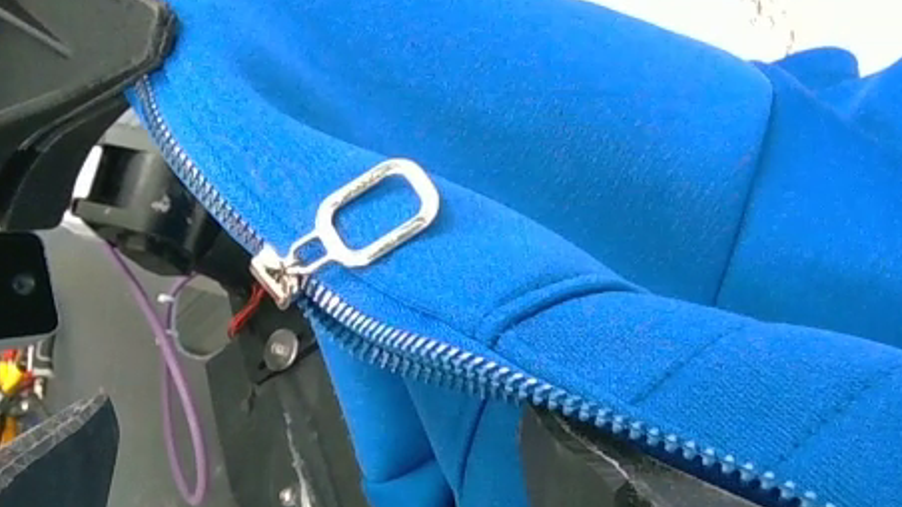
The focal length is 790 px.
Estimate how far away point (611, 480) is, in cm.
9.8
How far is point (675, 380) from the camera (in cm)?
12.0
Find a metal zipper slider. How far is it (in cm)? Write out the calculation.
Position in the image: (284, 274)
Edge pixels: (263, 284), (430, 179)
Span in the image = sqrt((430 - 263)^2 + (284 - 179)^2) = 197 px
True span: about 3.9 cm
Depth = focal length * true span / span in the image = 790 * 3.9 / 197 = 15.6 cm
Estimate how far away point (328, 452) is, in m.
0.500
